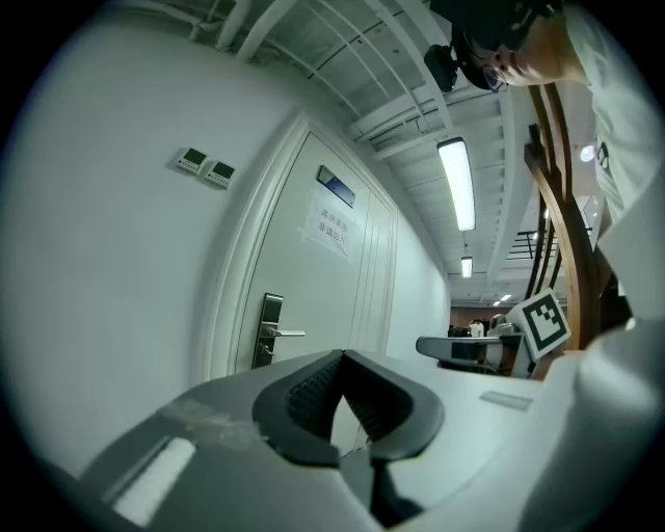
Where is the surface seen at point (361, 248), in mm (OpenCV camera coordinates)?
(160, -115, 940)

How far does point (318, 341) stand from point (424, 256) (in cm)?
179.6

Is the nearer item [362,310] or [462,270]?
[362,310]

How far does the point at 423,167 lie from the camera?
3.927 ft

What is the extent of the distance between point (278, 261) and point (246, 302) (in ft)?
0.634

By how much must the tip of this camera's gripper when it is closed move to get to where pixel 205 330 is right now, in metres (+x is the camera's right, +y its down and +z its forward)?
(-0.396, 0.137, 0.264)

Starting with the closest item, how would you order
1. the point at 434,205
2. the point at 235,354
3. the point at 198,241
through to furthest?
the point at 198,241 → the point at 235,354 → the point at 434,205

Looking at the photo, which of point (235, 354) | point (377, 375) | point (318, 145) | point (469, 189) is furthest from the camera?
point (469, 189)

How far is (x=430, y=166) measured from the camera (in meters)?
1.158

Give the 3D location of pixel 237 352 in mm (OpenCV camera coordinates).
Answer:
(-332, 291, 448)

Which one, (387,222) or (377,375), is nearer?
(377,375)

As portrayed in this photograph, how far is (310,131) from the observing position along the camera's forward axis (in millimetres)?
712

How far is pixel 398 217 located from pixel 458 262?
234.0 centimetres

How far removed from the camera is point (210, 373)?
0.360 metres

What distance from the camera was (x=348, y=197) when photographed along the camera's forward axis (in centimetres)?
88.4

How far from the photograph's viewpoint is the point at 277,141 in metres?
0.564

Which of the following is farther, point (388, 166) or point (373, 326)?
point (388, 166)

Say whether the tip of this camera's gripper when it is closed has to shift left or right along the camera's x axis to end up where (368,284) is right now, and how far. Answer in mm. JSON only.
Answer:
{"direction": "right", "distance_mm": 204}

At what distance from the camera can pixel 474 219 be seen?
1270mm

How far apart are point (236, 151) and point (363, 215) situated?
2.523 ft

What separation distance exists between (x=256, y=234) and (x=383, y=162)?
1.371 metres

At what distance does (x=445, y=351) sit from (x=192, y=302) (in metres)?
0.594

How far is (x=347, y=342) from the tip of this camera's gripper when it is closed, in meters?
0.796

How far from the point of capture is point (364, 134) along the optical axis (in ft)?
2.979

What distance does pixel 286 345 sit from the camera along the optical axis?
0.580m

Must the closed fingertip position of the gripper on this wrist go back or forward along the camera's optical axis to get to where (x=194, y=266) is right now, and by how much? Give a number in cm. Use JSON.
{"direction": "forward", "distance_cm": 26.8}

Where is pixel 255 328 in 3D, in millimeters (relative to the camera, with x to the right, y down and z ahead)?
(-281, 217, 500)
